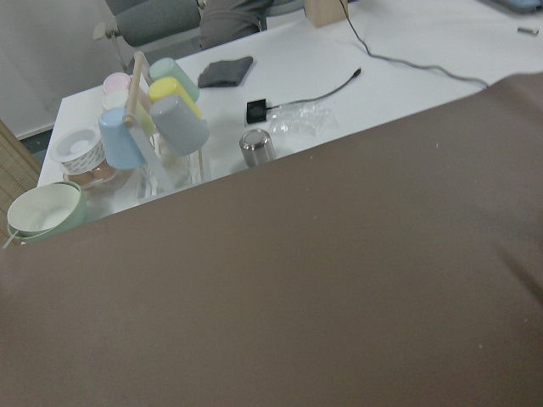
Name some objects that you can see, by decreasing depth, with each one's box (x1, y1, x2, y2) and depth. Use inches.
1. dark gray cloth: [200, 0, 273, 49], 49.0 in
2. dark gray cloth: [198, 57, 254, 88], 37.2 in
3. clear plastic bag: [267, 102, 337, 137], 30.3 in
4. pink cup: [103, 72, 131, 94], 27.7 in
5. silver metal cup: [239, 129, 276, 167], 24.5 in
6. yellow cup: [148, 76, 202, 119], 24.1 in
7. green bowl: [8, 181, 87, 243], 23.9 in
8. cup rack: [123, 51, 205, 195], 23.7 in
9. gray cup: [150, 94, 209, 156], 23.1 in
10. blue cup: [98, 108, 145, 170], 22.9 in
11. cardboard box: [0, 73, 543, 407], 15.8 in

